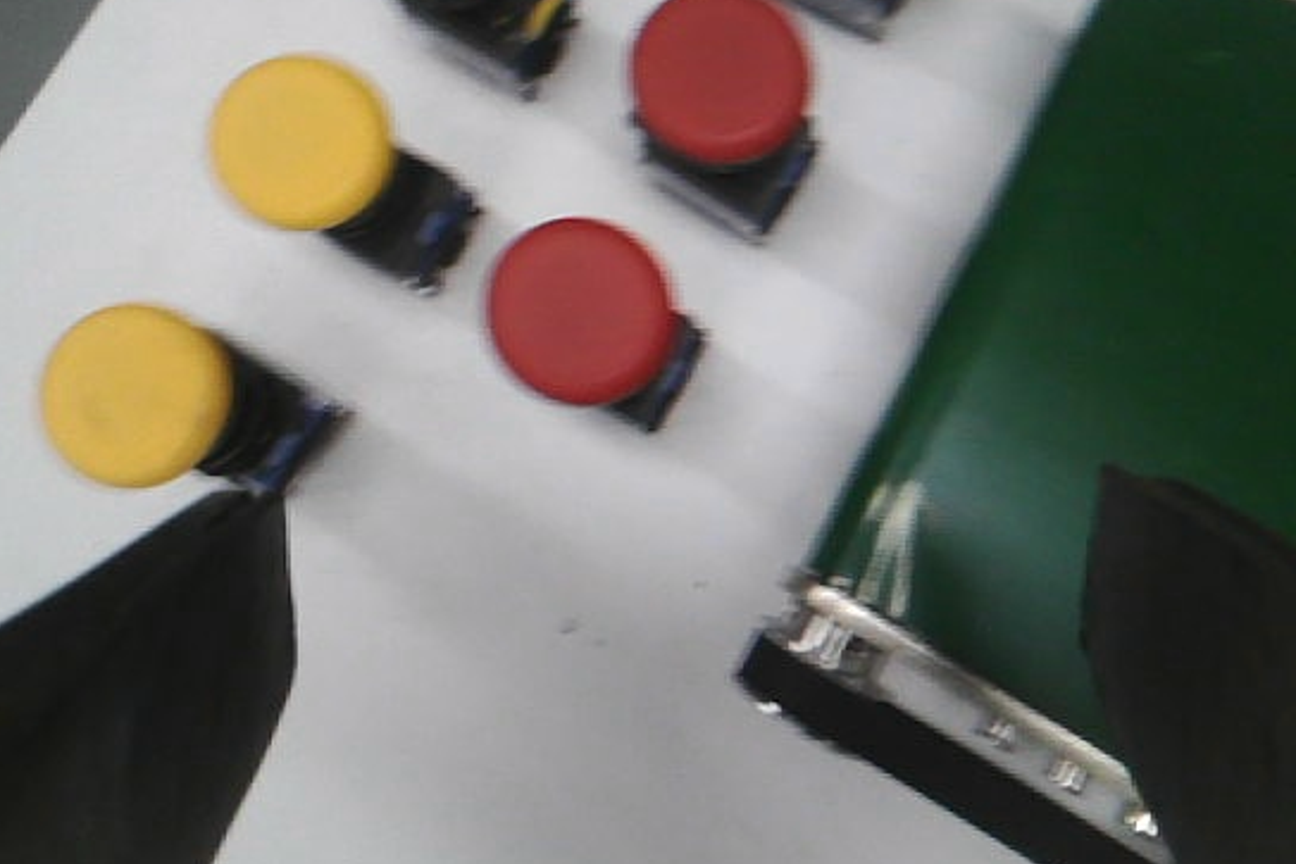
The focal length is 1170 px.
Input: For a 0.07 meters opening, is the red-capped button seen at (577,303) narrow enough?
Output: Yes
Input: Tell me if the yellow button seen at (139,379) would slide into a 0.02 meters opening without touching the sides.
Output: No
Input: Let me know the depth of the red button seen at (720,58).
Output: 0.234 meters
